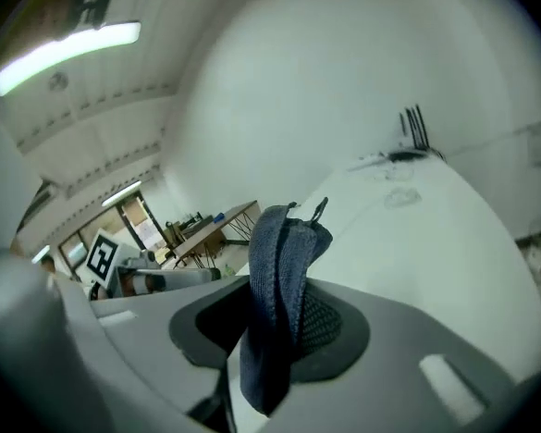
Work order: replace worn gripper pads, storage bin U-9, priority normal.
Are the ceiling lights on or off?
The ceiling lights are on.
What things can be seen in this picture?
There is a dark blue cloth in a gripper, a white table, a black router-like device with upright prongs, a black-and-white square marker, another table and some ceiling lights.
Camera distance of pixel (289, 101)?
Maybe 768 mm.
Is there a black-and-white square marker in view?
Yes, on the left side.
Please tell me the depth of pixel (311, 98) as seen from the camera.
688 mm or so.
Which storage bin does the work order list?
Bin U-9.
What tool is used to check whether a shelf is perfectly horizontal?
A spirit level.
